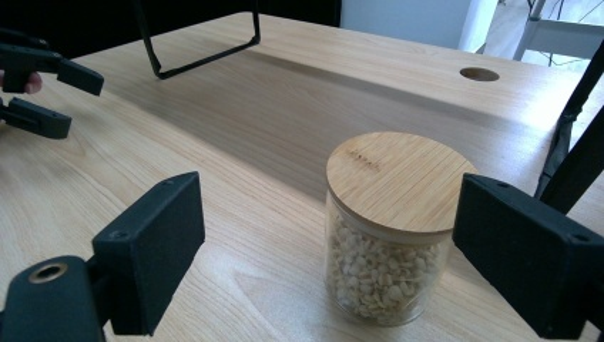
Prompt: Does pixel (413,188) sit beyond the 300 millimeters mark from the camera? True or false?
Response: false

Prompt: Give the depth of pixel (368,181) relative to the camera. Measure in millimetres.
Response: about 133 millimeters

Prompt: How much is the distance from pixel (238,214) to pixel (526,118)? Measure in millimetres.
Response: about 316 millimeters

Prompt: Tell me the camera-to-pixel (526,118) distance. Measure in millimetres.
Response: about 328 millimeters

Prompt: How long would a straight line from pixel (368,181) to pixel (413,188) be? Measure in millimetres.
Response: about 19 millimeters

